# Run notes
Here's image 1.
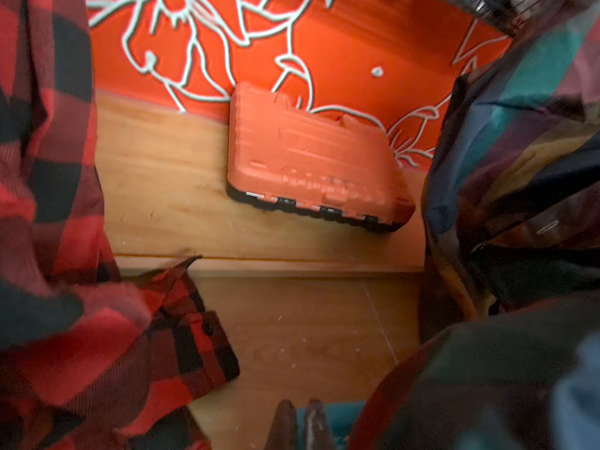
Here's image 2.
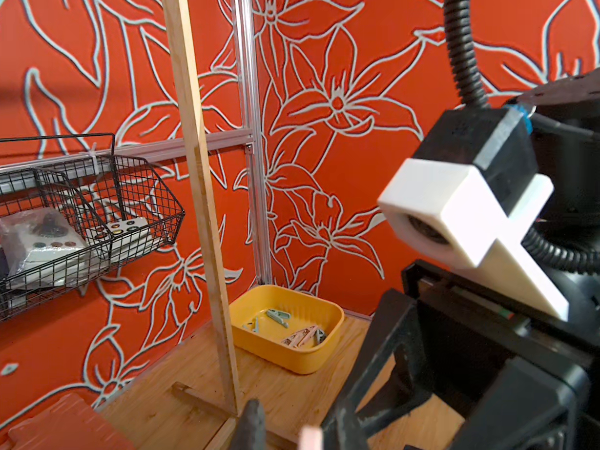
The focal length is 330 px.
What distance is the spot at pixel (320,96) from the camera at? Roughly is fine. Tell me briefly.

76 cm from the camera.

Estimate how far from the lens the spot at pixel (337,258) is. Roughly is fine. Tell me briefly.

86 cm from the camera.

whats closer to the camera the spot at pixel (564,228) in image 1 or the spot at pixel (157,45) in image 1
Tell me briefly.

Closer: the spot at pixel (564,228) in image 1

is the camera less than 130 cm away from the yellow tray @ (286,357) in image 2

yes

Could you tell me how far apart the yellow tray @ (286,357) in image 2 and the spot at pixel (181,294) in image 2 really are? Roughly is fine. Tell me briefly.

Looks like 29 cm.

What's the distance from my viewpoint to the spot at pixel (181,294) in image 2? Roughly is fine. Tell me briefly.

74 cm or so.

